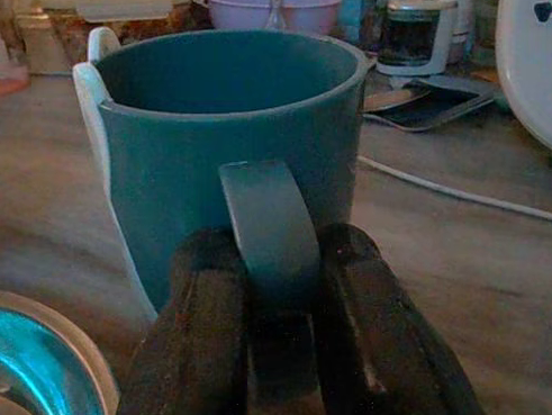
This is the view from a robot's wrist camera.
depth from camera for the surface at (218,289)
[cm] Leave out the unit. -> 6.8
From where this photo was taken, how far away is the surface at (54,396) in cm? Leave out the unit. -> 12.5
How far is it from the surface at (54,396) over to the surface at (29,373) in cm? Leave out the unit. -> 1.2
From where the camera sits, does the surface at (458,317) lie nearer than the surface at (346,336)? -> no
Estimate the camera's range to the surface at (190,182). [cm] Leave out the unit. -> 9.5
